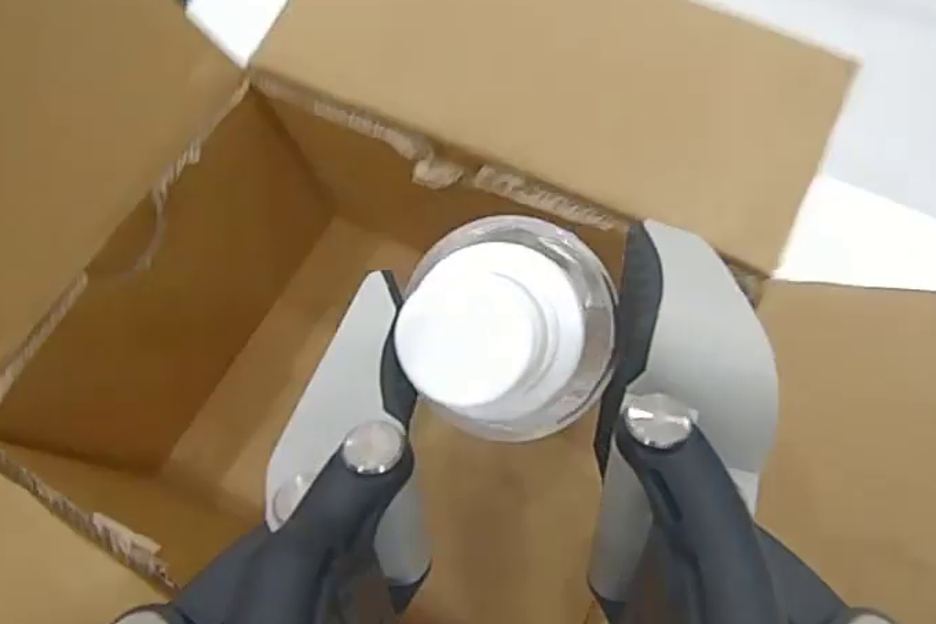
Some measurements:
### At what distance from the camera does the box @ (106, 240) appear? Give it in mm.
About 336 mm

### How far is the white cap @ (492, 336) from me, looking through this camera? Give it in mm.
About 96 mm

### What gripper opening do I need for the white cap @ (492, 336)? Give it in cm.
About 2.7 cm

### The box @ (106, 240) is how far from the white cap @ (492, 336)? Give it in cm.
About 32.1 cm

